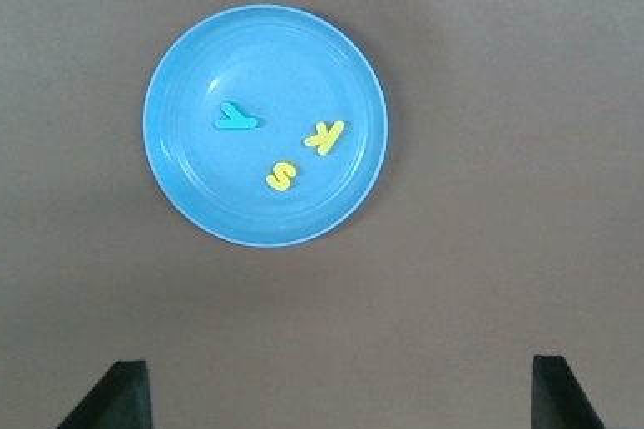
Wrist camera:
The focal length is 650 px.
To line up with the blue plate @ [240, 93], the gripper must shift left.
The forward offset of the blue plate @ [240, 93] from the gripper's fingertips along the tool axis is three hundred seventy-nine millimetres.
